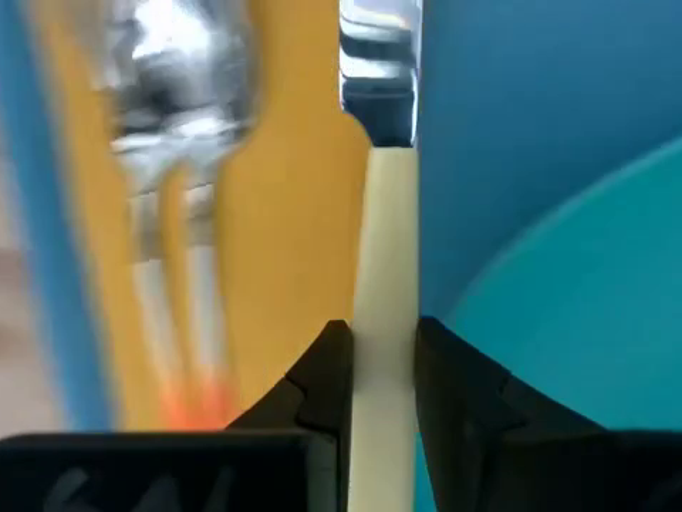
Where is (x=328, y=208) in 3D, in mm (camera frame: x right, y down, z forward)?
(-4, -15, 142)

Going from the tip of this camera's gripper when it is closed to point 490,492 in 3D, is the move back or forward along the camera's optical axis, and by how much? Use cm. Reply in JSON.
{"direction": "back", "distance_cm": 4.9}

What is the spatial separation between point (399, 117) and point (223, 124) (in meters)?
0.07

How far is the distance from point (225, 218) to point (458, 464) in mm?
113

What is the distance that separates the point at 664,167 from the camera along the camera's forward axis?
0.383 ft

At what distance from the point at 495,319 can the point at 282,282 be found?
0.07 meters

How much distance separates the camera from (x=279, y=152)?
0.14m

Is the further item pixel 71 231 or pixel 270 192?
pixel 71 231

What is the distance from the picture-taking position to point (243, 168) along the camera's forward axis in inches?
5.81

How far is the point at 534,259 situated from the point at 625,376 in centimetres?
4.1

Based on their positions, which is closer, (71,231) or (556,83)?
(556,83)

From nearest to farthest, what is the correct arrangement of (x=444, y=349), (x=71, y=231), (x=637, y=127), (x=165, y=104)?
(x=444, y=349)
(x=637, y=127)
(x=165, y=104)
(x=71, y=231)

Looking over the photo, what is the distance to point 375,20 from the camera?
93 millimetres

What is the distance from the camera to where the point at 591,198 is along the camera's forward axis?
4.85 inches

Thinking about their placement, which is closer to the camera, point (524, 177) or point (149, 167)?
point (524, 177)

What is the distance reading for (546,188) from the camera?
0.421 feet

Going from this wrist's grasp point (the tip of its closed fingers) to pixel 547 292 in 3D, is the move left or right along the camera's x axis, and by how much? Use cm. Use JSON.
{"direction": "right", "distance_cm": 5.0}

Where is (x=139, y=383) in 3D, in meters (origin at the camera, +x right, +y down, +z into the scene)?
(-0.088, 0.056, 0.198)

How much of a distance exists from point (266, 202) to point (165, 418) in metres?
0.12

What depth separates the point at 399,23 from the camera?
9.3 centimetres

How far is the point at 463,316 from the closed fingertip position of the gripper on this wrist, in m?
0.04

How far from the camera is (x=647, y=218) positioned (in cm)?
11.9

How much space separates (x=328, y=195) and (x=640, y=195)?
84 millimetres

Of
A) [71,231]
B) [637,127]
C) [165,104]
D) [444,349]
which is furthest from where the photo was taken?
[71,231]

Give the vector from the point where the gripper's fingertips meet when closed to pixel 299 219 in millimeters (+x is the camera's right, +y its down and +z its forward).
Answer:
(-22, -31, 37)

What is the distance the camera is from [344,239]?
0.470 feet

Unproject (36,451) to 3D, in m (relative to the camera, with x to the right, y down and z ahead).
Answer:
(-0.023, 0.015, 0.034)
